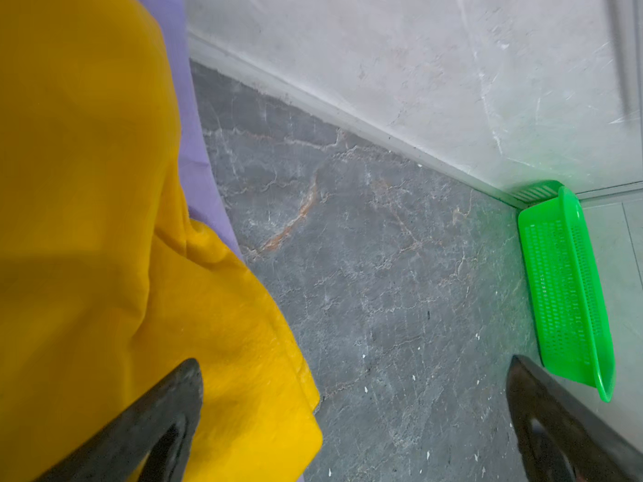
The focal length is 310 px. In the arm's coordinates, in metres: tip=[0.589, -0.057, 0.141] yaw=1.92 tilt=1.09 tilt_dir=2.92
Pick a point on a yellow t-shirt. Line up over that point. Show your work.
Yellow t-shirt: pixel (76, 288)
Going straight down, the gripper lands at: (266, 367)
Gap right in the picture ≈ -0.066 m
Gap up in the picture ≈ 0.025 m
Picture right, in the arm's axes = (cos(yaw), sin(yaw)) = (cos(1.92), sin(1.92)) = (-0.342, 0.940)
Picture up, in the arm's axes = (-sin(yaw), cos(yaw)) = (-0.940, -0.342)
Move = gap right · picture right + gap up · picture up = -0.066 · (-0.342, 0.940) + 0.025 · (-0.940, -0.342) = (-0.001, -0.071) m
Goal = tip + move = (0.589, -0.057) + (-0.001, -0.071) = (0.588, -0.128) m
Distance to move = √((-0.001)² + (-0.071)²) = 0.071 m
Lined up already (within 0.02 m)? 0.071 ≥ 0.02, so no
